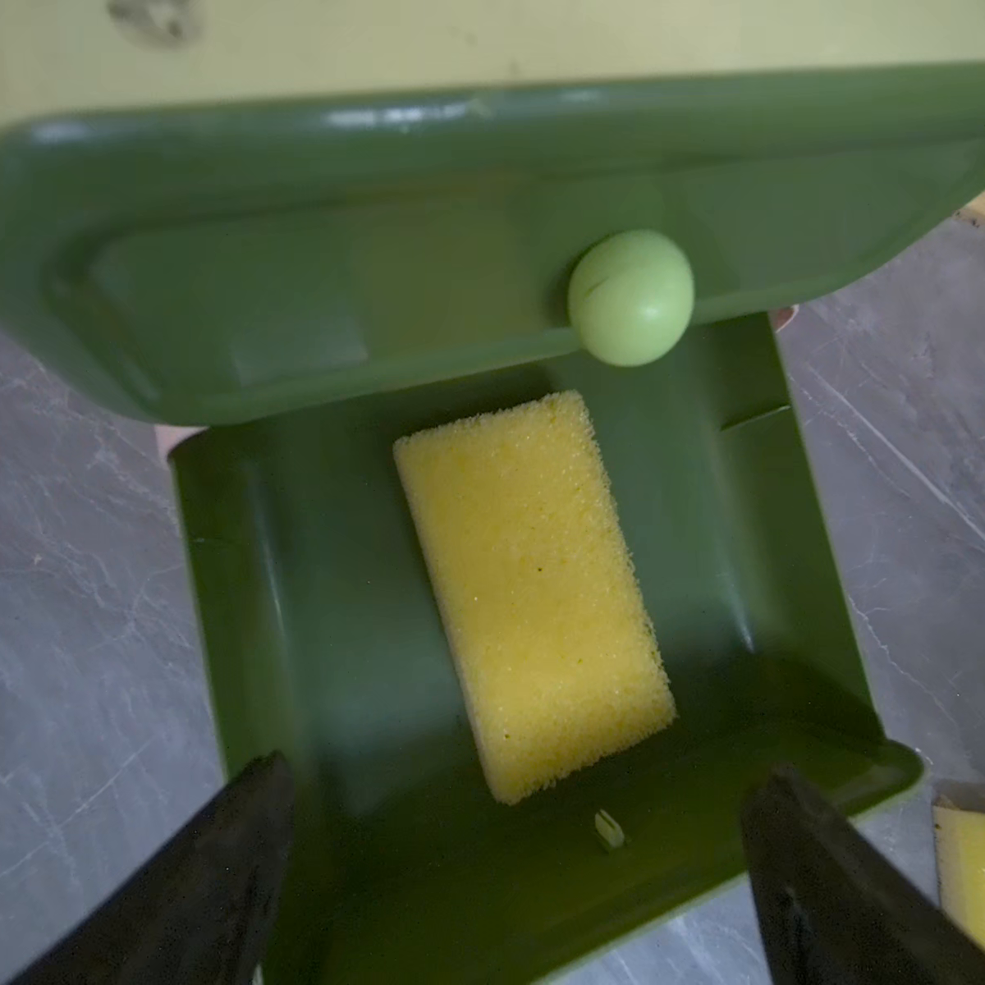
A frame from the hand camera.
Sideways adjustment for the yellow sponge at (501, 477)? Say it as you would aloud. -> left two millimetres
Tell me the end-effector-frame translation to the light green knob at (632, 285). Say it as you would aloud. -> right twenty-two millimetres, then up seventy-two millimetres, then forward thirty-nine millimetres
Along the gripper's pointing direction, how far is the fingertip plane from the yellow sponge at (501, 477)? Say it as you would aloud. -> one hundred three millimetres
